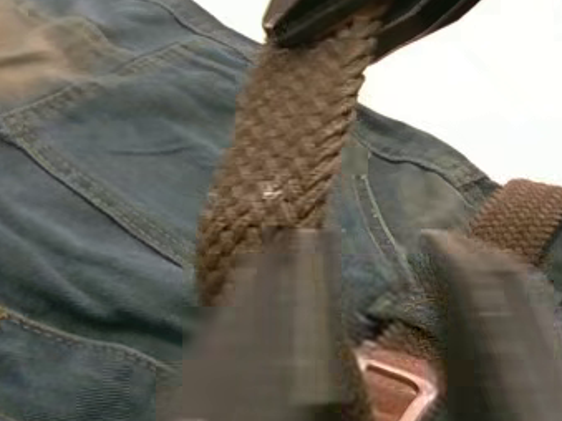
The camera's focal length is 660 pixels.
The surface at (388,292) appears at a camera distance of 10.4 inches.
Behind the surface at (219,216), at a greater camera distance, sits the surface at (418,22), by 1.1 inches.
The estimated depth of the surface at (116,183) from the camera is 11.9 inches.
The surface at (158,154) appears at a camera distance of 12.9 inches.
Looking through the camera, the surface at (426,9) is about 5.9 inches away.
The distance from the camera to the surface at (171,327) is 9.4 inches.
